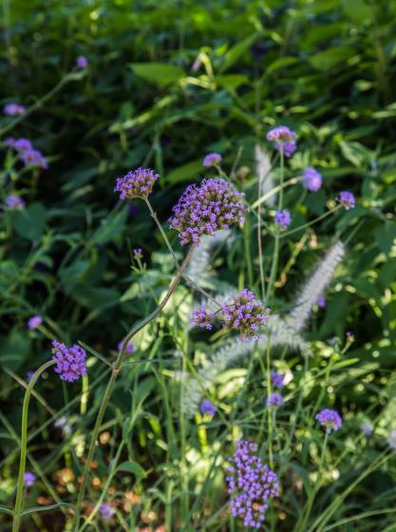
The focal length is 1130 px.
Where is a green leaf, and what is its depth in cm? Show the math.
Location: (158, 72)
Endpoints: (131, 67), (182, 76)
Apparent size = sqrt((182 - 131)**2 + (76 - 67)**2) = 52 px
Actual size ~ 5.8 cm
Depth = focal length * actual size / apparent size = 1130 * 5.8 / 52 = 126.0 cm
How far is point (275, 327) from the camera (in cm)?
89.6
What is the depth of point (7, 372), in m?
1.156
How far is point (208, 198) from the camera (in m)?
0.688
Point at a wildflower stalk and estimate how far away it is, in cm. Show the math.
Location: (114, 378)
Endpoints: (74, 529), (194, 244)
Apparent size = sqrt((194 - 74)**2 + (529 - 244)**2) = 309 px
Actual size ~ 19.3 cm
Depth = focal length * actual size / apparent size = 1130 * 19.3 / 309 = 70.6 cm
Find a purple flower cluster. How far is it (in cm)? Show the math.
Location: (250, 484)
Endpoints: (244, 441), (254, 527)
Apparent size = sqrt((254 - 244)**2 + (527 - 441)**2) = 87 px
Actual size ~ 6.2 cm
Depth = focal length * actual size / apparent size = 1130 * 6.2 / 87 = 80.5 cm
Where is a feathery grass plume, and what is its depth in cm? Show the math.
Location: (315, 287)
Endpoints: (292, 328), (341, 242)
Apparent size = sqrt((341 - 292)**2 + (328 - 242)**2) = 99 px
Actual size ~ 8.2 cm
Depth = focal length * actual size / apparent size = 1130 * 8.2 / 99 = 93.6 cm
